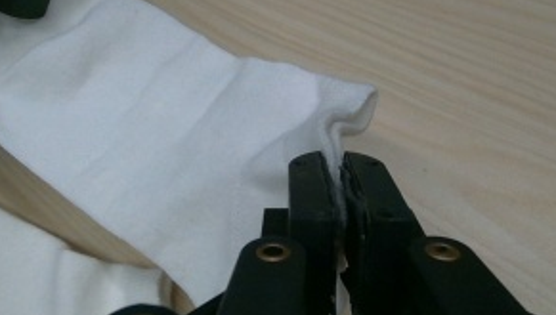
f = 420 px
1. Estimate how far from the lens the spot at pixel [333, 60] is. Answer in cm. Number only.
21
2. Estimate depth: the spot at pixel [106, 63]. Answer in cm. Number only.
17
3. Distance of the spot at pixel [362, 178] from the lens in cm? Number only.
9
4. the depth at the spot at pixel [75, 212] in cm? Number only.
18
